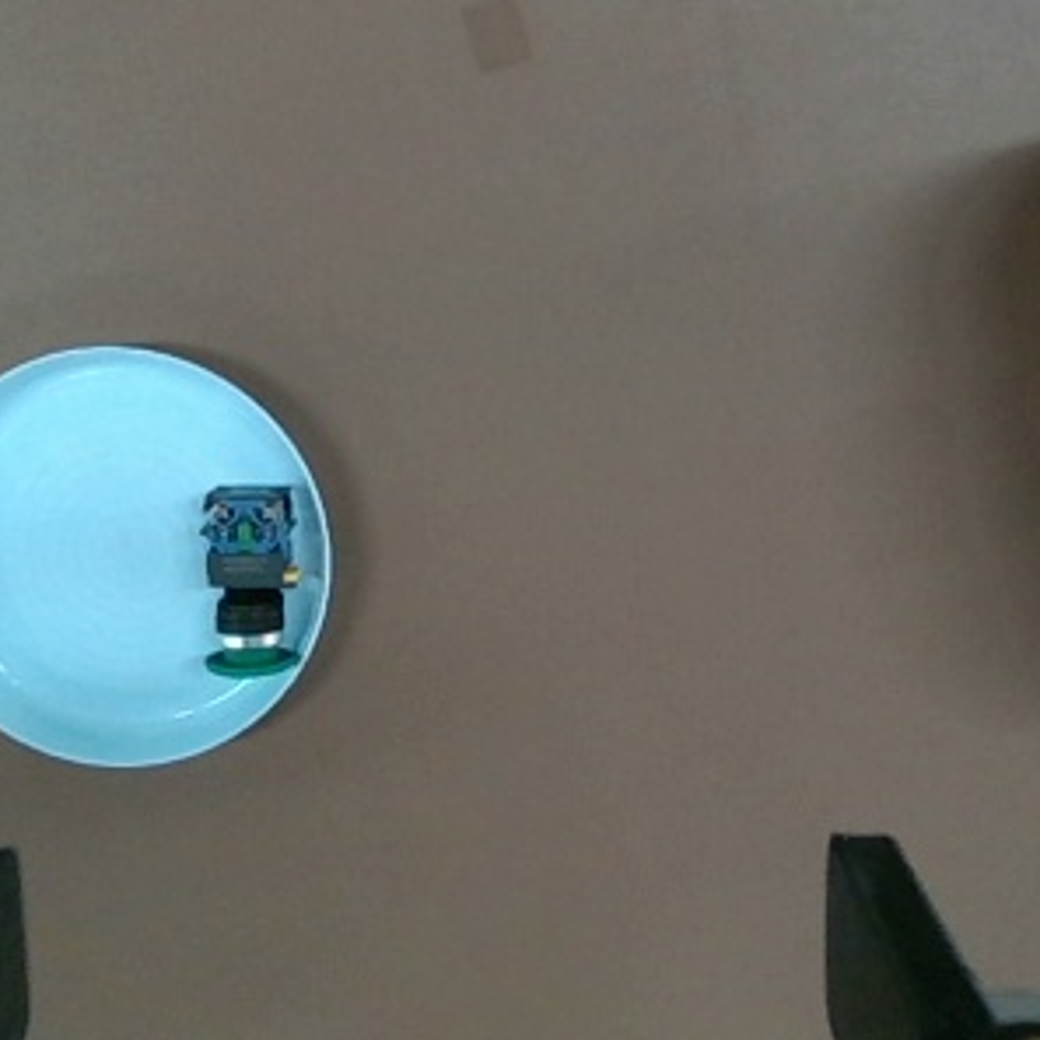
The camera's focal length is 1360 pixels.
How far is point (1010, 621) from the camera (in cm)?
60.0
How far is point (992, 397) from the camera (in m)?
0.589
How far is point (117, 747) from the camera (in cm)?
59.6
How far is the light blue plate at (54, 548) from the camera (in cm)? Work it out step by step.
Real size ≈ 18.4 cm
Edge pixels: (117, 348), (117, 765)
Size in pixels = 765 − 348 = 417 px
Depth = focal length × real size ÷ size in pixels = 1360 × 18.4 ÷ 417 = 60.0 cm
